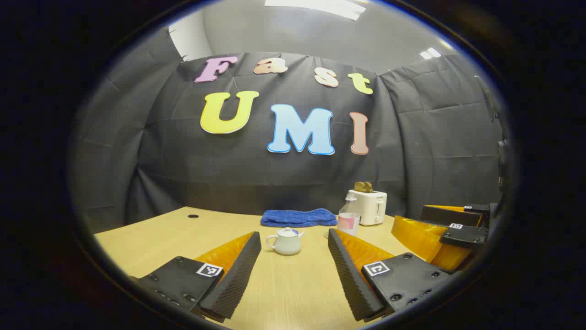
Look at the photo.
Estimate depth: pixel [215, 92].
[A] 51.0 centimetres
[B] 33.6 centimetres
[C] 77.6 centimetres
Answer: C
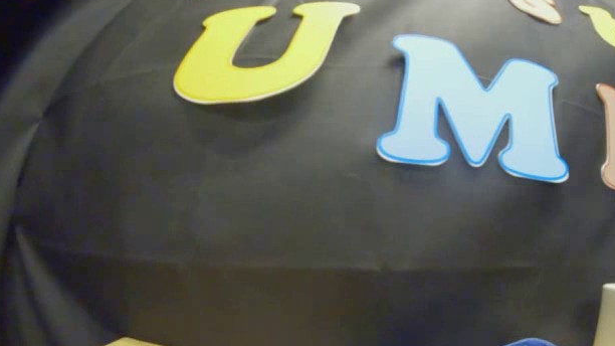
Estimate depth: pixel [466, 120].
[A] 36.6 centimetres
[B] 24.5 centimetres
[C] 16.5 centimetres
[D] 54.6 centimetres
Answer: D
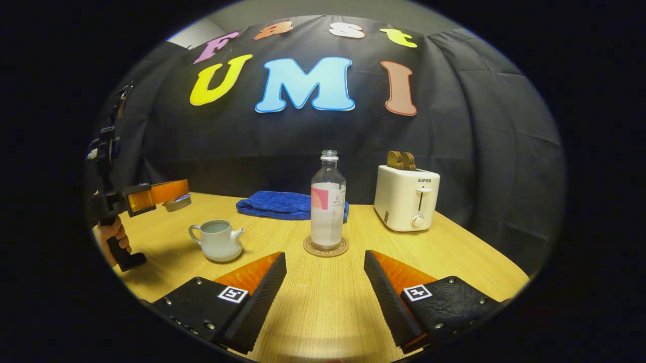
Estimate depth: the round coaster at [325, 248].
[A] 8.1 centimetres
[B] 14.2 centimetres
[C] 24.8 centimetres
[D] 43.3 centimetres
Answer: C
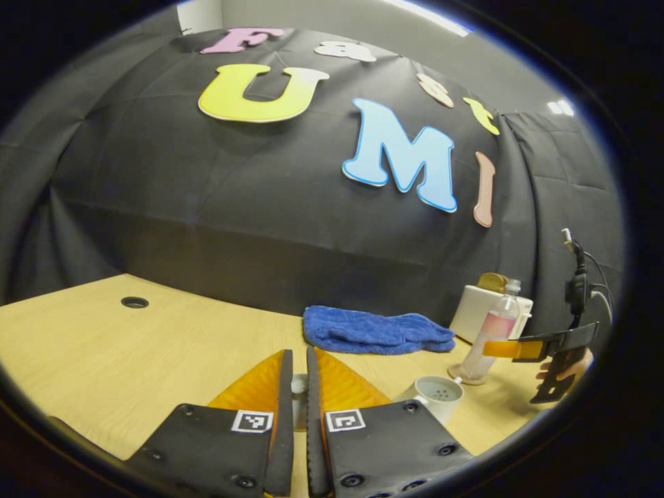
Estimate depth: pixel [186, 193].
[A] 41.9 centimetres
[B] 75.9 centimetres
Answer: A
